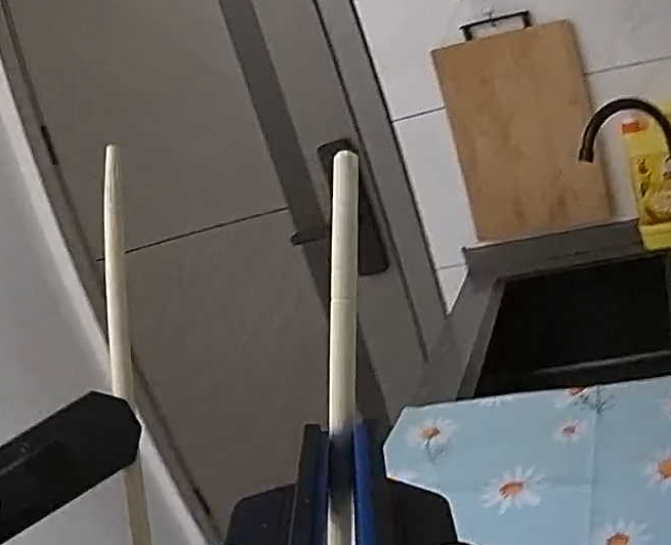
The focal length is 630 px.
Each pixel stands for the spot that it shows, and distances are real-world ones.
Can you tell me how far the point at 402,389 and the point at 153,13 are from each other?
99.4cm

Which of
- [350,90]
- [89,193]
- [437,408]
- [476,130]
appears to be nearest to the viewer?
[437,408]

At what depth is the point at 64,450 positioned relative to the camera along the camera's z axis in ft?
0.407

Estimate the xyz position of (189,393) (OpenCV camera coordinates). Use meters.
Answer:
(-0.387, 0.319, 1.613)

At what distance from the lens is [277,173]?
1292 millimetres

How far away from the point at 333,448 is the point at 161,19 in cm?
132.0

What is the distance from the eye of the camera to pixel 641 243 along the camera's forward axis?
100.3 centimetres

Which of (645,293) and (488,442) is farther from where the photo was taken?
(645,293)

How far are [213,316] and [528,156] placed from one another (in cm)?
82.1

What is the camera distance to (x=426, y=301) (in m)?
1.273

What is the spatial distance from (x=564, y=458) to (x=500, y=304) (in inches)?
17.54

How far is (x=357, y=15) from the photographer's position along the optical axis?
109.8 cm

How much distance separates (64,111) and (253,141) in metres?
0.530

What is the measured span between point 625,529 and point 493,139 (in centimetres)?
76.3

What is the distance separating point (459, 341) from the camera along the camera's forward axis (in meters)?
0.921

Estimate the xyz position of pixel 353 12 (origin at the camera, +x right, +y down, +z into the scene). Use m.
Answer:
(0.034, -0.481, 1.099)

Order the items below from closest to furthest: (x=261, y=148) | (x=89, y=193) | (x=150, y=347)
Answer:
(x=261, y=148) < (x=89, y=193) < (x=150, y=347)

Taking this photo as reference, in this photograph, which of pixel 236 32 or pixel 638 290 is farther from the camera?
pixel 236 32

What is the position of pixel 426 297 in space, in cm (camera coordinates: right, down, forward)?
(18.4, 5.0, 126.8)

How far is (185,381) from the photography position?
1602mm

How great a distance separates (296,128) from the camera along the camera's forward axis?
4.062 feet

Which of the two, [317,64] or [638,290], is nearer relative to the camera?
[638,290]

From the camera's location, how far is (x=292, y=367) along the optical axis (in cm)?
146.3
